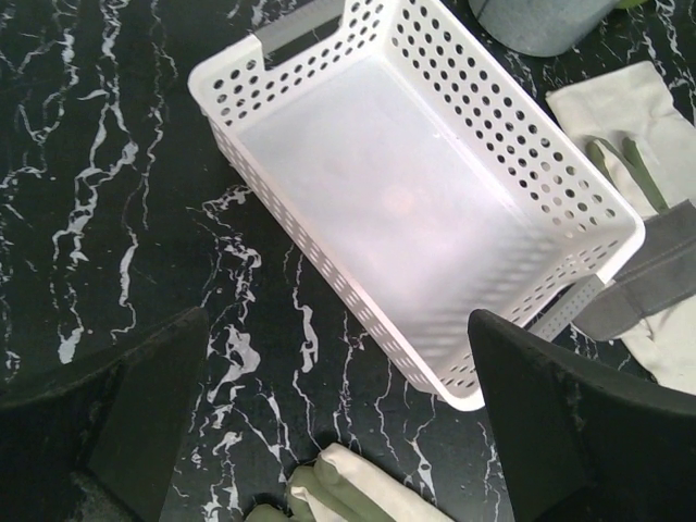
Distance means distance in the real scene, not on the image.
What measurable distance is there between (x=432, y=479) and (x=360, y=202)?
23.0cm

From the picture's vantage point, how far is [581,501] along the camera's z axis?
0.080 metres

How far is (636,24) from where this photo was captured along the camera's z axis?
488mm

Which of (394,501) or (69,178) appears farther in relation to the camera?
(69,178)

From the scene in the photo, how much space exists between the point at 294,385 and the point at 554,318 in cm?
19.4

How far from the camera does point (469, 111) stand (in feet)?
1.233

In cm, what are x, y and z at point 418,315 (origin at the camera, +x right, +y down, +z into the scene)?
(6.5, 4.2, 35.3)

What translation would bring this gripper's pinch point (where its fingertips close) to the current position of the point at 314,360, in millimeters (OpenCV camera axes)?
(-19, 57, 188)

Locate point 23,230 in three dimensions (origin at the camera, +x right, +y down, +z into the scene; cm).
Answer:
(-24.7, -2.7, 32.9)

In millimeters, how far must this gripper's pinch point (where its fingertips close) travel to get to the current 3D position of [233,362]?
204

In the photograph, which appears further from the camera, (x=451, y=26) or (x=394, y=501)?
(x=451, y=26)

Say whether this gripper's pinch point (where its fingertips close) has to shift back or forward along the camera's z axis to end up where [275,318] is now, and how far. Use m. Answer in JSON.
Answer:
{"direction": "forward", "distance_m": 0.191}

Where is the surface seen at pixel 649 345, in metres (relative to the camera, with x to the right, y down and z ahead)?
(0.275, 0.071, 0.374)

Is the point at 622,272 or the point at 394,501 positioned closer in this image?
the point at 394,501

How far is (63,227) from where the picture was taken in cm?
33.4

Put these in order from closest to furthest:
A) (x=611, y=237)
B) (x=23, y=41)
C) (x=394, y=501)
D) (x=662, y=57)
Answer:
(x=394, y=501) → (x=611, y=237) → (x=23, y=41) → (x=662, y=57)

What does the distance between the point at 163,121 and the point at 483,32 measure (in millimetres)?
340

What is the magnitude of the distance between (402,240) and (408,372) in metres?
0.113

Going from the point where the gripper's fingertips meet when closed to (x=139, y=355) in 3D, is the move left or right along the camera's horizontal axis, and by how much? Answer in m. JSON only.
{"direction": "left", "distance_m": 0.047}

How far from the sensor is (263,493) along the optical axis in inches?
12.11

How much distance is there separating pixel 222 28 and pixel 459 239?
0.298 meters

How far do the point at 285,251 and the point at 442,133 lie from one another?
18.6 cm

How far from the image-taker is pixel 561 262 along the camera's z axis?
1.216 ft

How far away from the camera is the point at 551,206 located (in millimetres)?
364

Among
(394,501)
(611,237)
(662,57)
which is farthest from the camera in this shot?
(662,57)

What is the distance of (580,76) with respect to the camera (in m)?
0.455

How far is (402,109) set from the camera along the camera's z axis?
401mm
